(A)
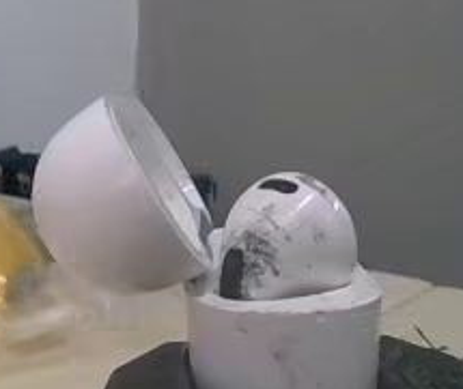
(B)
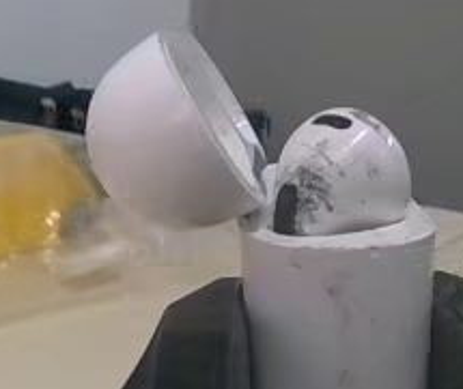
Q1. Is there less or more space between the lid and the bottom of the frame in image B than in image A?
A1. more

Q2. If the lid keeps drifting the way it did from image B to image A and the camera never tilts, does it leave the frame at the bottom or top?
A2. bottom

